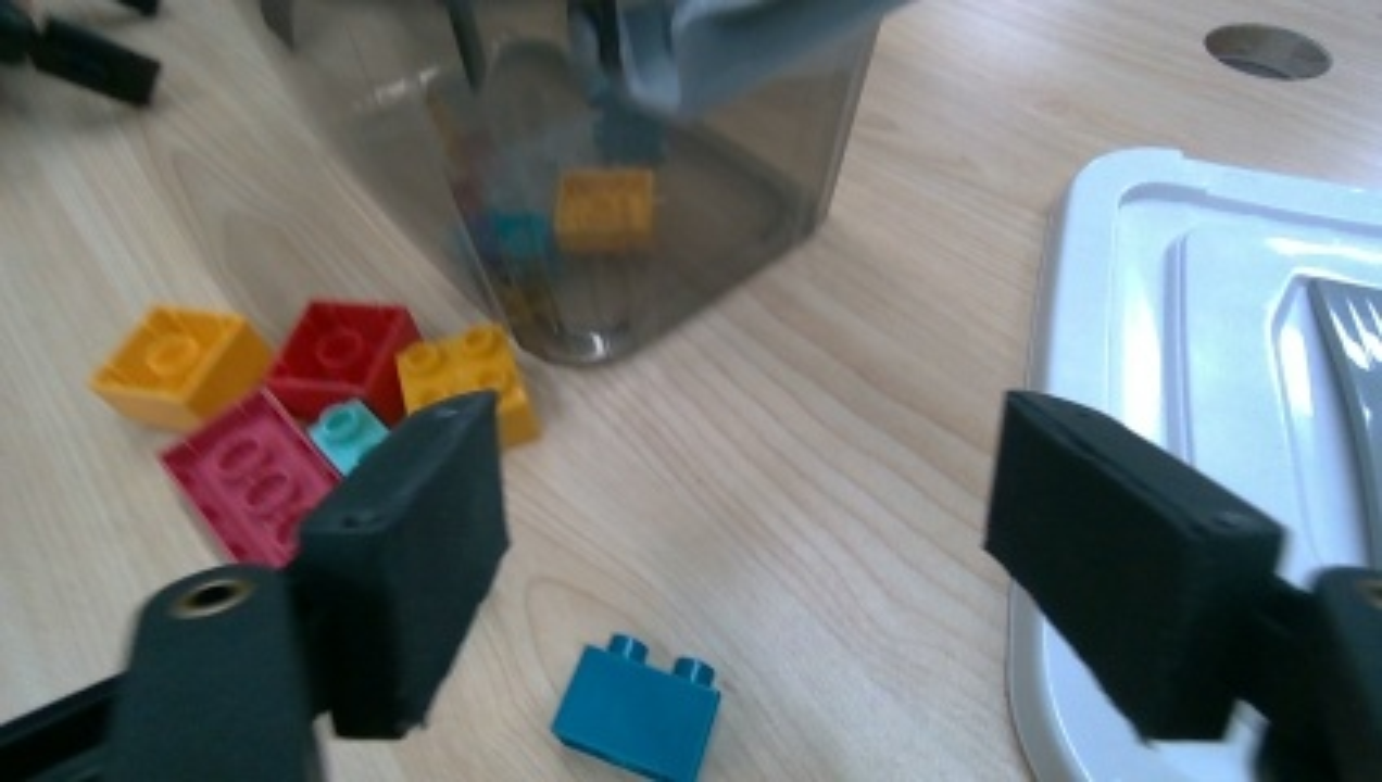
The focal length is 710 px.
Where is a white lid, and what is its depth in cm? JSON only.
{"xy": [1142, 278], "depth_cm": 22.8}
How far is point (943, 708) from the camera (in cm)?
15.9
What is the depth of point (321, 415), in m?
0.199
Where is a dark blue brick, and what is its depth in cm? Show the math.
Location: (640, 715)
Edge pixels: (569, 682), (711, 732)
Apparent size = √((711 − 569)² + (732 − 682)²) = 151 px
True size ≈ 3.2 cm
Depth = focal length × true size ÷ apparent size = 710 × 3.2 ÷ 151 = 15.0 cm
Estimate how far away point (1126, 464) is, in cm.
7.4
